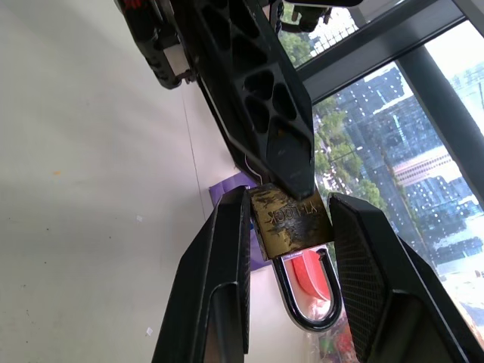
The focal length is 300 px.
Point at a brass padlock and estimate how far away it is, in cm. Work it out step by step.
Pixel: (292, 220)
Edge pixels: (255, 225), (324, 205)
Span in pixels = sqrt((324 - 255)**2 + (225 - 205)**2) = 72 px
Physical span ~ 2.4 cm
Distance from the camera = focal length * physical span / span in pixels = 300 * 2.4 / 72 = 10.0 cm
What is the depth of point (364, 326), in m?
0.07
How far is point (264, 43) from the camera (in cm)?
8.5
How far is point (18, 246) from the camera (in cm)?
15.4
